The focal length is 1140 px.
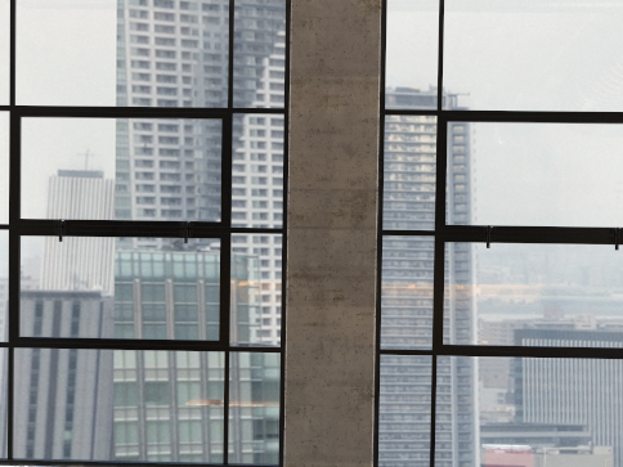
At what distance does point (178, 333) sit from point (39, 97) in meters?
1.44

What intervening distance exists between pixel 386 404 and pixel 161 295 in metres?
1.32

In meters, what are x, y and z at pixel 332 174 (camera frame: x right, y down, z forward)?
(0.11, -0.30, 5.94)

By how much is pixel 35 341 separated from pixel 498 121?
269cm

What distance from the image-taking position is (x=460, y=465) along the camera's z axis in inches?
233

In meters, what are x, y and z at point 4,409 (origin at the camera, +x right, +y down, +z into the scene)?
(-1.64, 0.94, 6.03)

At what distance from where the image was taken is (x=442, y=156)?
599 centimetres

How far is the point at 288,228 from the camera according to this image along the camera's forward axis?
19.5ft

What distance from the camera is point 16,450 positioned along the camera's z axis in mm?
6022

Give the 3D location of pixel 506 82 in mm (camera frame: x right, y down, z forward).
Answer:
(1011, -775, 5999)

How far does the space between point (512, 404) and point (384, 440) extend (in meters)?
0.70

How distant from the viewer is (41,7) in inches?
241

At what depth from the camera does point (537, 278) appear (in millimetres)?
5942

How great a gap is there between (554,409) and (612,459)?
401 mm

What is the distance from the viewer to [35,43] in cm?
612

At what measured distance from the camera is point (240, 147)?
238 inches

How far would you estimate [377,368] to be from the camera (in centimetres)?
593

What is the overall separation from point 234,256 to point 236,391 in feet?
2.34
